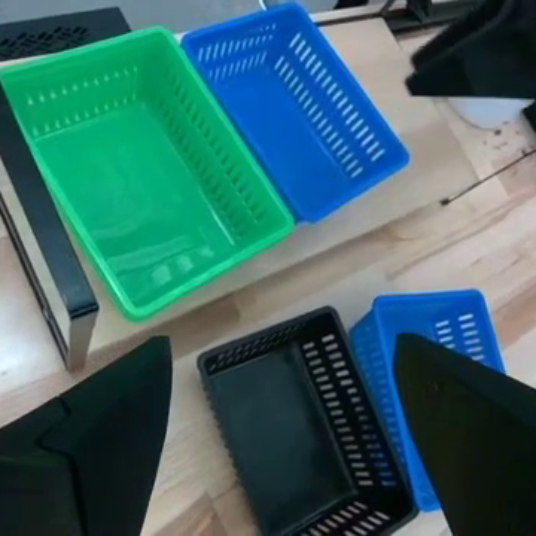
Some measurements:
Compared with the jaws, the green basket at pixel (x=137, y=155) is off to the left.
The forward offset of the green basket at pixel (x=137, y=155) from the gripper's fingertips along the gripper's axis is 24.2cm.
In my own camera frame, to point at the green basket at pixel (x=137, y=155) I have to go up.
